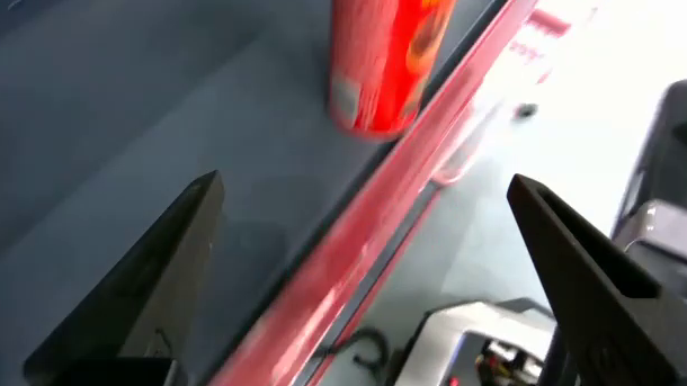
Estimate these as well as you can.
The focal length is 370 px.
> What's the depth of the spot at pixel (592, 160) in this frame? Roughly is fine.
Its depth is about 1428 mm.
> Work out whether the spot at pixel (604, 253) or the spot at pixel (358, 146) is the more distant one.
That would be the spot at pixel (358, 146).
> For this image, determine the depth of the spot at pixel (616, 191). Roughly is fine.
Somewhere near 1373 mm.
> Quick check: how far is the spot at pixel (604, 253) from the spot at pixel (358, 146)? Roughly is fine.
About 179 mm apart.
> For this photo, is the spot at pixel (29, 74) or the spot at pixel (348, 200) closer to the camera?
The spot at pixel (348, 200) is the nearer one.
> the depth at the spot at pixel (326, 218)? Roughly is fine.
About 229 mm from the camera.
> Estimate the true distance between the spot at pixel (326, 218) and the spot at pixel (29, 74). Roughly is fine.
Approximately 253 mm.
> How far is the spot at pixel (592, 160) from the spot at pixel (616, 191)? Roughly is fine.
It's about 144 mm.
